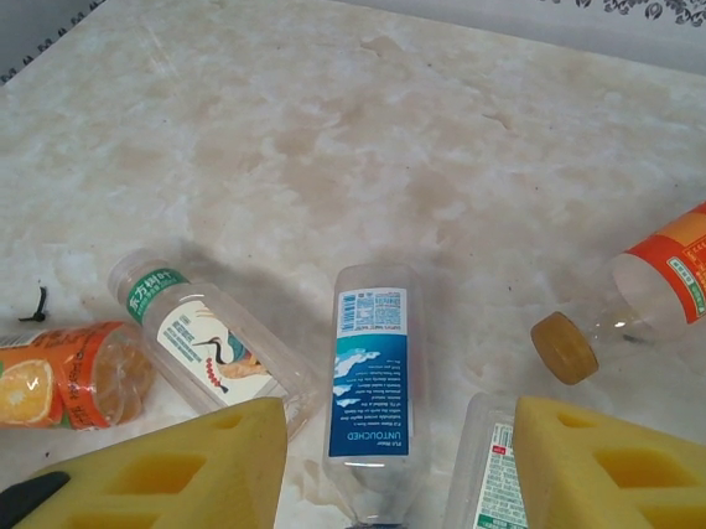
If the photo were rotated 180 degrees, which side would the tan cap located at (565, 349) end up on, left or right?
left
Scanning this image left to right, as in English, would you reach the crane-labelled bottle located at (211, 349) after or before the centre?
before
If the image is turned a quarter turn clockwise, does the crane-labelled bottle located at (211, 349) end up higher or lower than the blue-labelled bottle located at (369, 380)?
higher
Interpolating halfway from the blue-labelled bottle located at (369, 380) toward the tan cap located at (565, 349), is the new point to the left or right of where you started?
right
